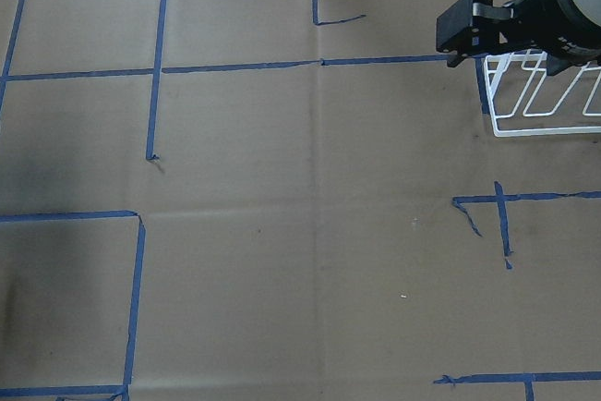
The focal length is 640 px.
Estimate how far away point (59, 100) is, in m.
0.98
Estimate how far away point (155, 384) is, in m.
0.80
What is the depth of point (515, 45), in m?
0.49
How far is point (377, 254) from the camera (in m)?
0.85
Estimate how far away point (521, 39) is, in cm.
48.4
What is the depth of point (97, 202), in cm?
90.7
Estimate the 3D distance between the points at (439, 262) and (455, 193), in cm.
10.4
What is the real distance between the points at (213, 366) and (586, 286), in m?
0.48
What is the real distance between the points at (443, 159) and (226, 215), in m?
0.31
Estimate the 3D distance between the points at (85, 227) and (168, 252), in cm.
12.7
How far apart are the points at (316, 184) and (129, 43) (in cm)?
39.4
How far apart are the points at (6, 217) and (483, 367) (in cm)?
67.2
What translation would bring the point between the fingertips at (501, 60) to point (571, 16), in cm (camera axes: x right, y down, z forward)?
-0.5, 1.1, -16.2
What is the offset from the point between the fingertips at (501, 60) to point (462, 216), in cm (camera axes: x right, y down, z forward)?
3.8, 13.9, 29.4
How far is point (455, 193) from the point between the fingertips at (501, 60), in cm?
32.9
